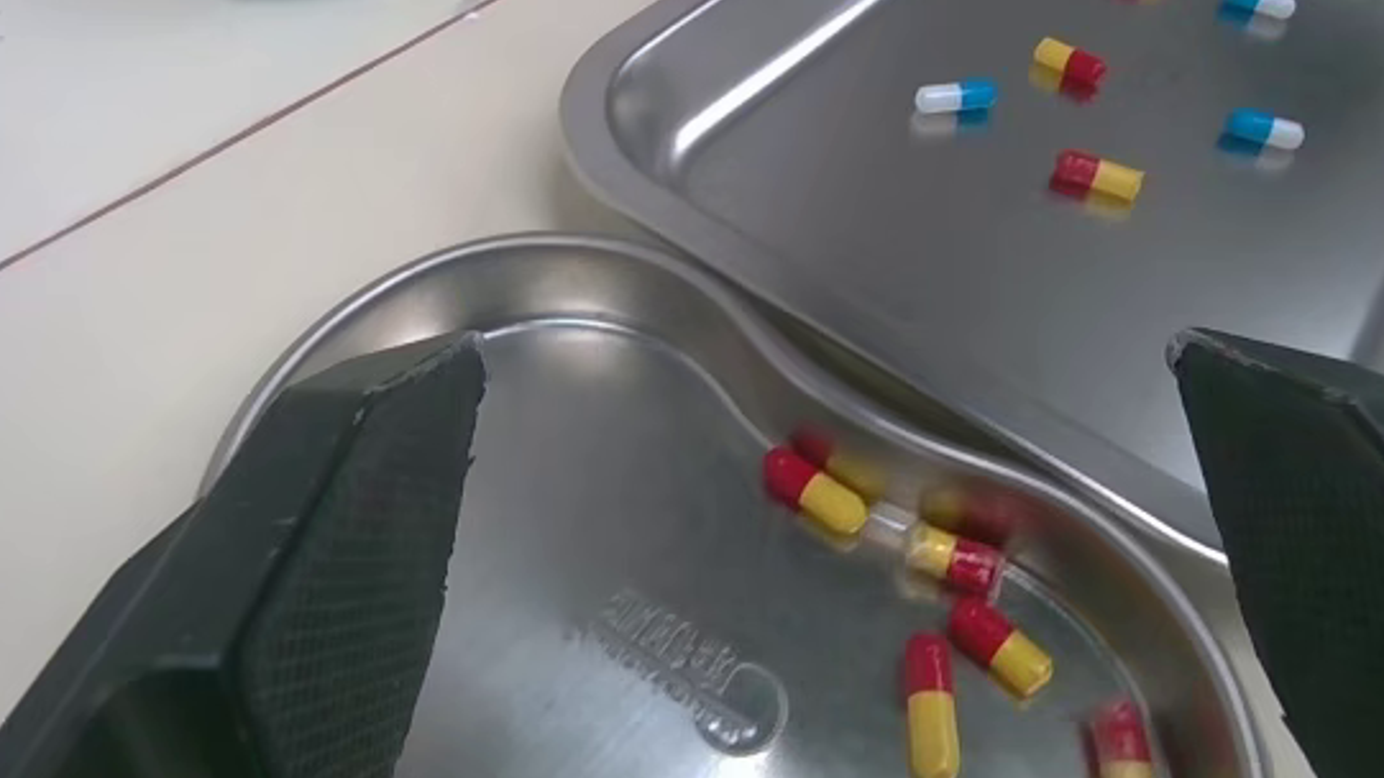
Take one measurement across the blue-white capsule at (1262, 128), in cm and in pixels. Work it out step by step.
True size ~ 1.9 cm
Endpoints: (1229, 119), (1301, 140)
Apparent size = sqrt((1301 - 1229)**2 + (140 - 119)**2) = 75 px
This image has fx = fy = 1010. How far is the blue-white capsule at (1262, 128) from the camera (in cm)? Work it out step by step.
Distance from the camera = focal length * true size / apparent size = 1010 * 1.9 / 75 = 25.6 cm
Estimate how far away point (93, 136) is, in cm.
25.6
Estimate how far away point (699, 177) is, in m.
0.252
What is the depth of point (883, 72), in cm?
28.6
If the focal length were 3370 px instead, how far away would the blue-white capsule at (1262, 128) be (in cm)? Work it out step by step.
Distance from the camera = focal length * true size / apparent size = 3370 * 1.9 / 75 = 85.4 cm
